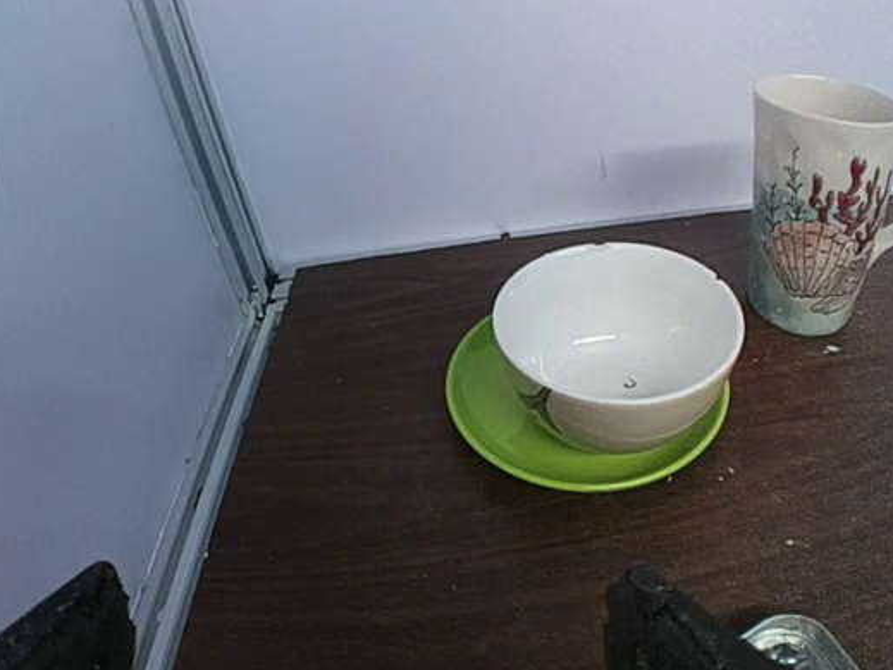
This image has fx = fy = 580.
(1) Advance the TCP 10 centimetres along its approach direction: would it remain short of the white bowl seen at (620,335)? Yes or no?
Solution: Yes
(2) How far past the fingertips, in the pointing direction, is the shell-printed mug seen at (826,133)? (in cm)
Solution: 16.6 centimetres.
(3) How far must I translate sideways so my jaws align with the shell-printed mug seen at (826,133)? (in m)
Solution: 0.224 metres right or so.
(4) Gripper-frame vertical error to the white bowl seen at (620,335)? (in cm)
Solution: The TCP, moving up or down in the gripper frame to center on the white bowl seen at (620,335), needs to go 4.8 centimetres down.
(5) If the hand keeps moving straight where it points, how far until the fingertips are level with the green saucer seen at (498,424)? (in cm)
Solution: 17.1 centimetres in the pointing direction.
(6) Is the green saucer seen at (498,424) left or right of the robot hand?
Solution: Hmm, right.
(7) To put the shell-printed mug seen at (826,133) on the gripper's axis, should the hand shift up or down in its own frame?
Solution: Shift up.
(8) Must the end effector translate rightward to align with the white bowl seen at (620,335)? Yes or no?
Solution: Yes
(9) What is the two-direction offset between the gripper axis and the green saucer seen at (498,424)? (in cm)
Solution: The gripper should go 6.6 centimetres right and 8.5 centimetres down.
